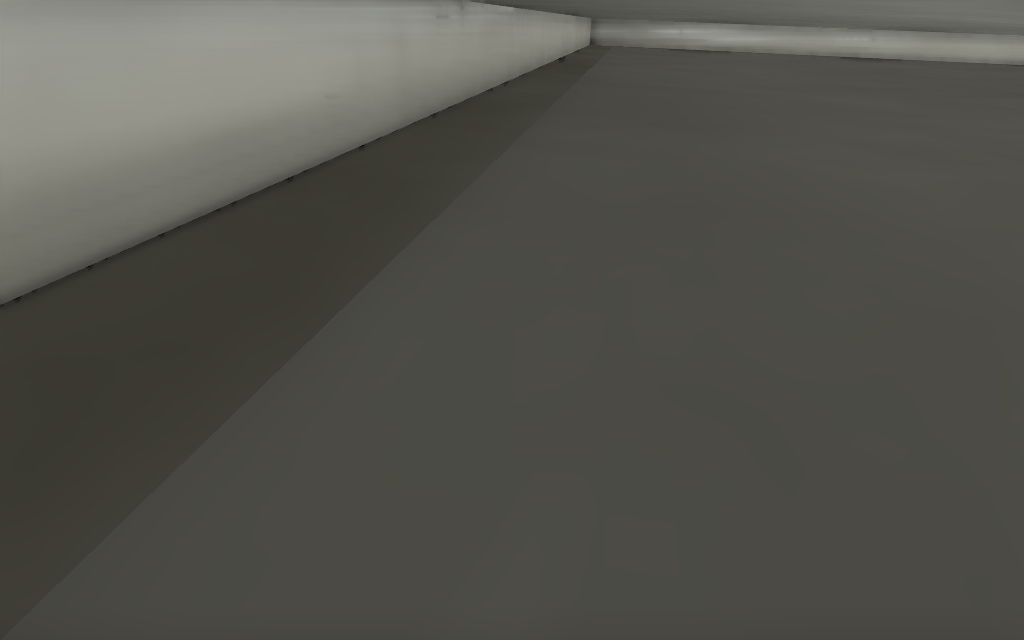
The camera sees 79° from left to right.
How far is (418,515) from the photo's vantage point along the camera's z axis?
0.385 ft

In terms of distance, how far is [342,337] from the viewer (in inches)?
7.10

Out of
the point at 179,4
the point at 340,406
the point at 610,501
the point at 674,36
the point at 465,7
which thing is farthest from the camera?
the point at 674,36

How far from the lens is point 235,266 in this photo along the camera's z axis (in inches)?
8.93

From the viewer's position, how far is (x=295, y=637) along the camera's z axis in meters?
0.094

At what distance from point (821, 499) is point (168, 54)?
273 millimetres

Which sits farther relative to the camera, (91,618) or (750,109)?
(750,109)

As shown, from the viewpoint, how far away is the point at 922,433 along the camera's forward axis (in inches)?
5.82

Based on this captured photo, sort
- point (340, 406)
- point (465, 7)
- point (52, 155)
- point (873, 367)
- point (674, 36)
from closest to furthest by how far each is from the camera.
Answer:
point (340, 406), point (873, 367), point (52, 155), point (465, 7), point (674, 36)

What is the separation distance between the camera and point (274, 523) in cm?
11.4

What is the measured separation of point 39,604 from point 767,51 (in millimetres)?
2860

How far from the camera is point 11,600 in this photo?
0.320ft

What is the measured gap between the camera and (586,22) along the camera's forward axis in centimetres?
231.9

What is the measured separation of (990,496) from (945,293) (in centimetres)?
12.6

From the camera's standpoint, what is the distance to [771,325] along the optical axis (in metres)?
0.199

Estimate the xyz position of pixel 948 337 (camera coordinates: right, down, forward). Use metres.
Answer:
(0.136, 0.005, 0.196)

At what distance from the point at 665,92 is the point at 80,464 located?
88.0 centimetres

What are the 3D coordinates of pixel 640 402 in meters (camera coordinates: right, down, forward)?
(0.032, 0.020, 0.155)

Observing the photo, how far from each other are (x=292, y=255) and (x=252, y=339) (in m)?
0.070

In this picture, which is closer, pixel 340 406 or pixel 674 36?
pixel 340 406

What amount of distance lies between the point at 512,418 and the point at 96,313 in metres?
0.134

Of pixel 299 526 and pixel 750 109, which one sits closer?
pixel 299 526

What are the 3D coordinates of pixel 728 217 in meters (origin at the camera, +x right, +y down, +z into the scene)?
(0.107, -0.051, 0.310)
